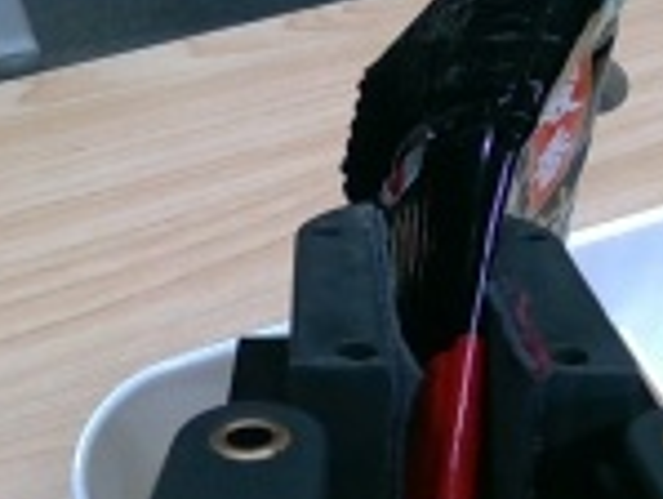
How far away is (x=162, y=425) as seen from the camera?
203 millimetres

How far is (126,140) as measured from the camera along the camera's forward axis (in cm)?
37.6

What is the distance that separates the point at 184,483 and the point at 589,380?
0.033m

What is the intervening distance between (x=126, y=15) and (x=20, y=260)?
1233mm

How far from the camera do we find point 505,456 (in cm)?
8.4

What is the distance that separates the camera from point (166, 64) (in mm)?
408

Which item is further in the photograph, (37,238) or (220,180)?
(220,180)

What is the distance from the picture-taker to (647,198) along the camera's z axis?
0.376 metres

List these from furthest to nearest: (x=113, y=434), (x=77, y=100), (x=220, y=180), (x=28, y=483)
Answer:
(x=77, y=100), (x=220, y=180), (x=28, y=483), (x=113, y=434)

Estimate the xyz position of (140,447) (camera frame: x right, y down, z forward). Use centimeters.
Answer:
(-4.0, 4.1, 20.0)

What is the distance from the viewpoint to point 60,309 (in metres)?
0.322

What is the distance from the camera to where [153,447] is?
0.203 metres

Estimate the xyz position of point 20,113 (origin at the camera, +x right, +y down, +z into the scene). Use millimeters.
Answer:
(-124, -54, 382)

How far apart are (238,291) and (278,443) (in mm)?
263

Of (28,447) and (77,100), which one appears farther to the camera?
(77,100)

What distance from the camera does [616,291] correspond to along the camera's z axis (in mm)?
249

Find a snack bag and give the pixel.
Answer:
(509, 131)

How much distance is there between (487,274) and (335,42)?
0.343 meters
